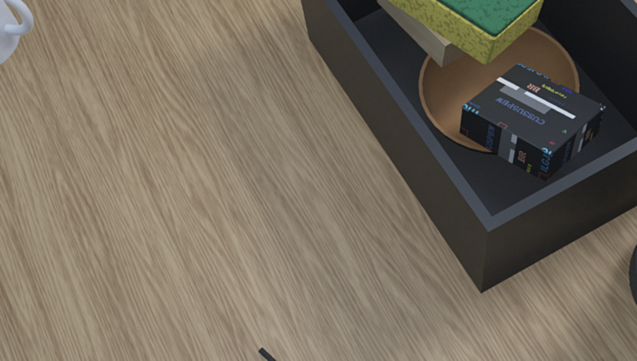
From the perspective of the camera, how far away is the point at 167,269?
746 millimetres

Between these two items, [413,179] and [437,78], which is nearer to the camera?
[413,179]

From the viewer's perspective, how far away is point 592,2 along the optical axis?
71.3 cm

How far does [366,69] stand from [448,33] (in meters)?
0.080

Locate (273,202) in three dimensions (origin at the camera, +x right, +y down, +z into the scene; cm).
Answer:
(-4.0, 1.9, 76.4)

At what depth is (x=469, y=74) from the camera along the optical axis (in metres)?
0.790

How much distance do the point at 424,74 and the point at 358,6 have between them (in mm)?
110

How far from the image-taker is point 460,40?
0.712m

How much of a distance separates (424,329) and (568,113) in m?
0.203

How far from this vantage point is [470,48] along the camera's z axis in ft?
2.326

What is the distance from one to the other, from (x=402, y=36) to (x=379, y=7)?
4.0 cm

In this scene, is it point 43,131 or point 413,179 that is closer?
point 413,179

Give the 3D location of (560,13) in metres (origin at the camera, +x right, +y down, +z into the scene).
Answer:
(0.213, -0.147, 0.772)

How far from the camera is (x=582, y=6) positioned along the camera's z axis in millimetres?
730

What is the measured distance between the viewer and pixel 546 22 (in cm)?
80.5

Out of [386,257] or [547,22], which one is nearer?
[386,257]

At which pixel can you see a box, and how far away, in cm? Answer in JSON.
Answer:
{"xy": [531, 121], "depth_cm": 67.4}

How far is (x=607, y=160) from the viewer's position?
2.005 ft
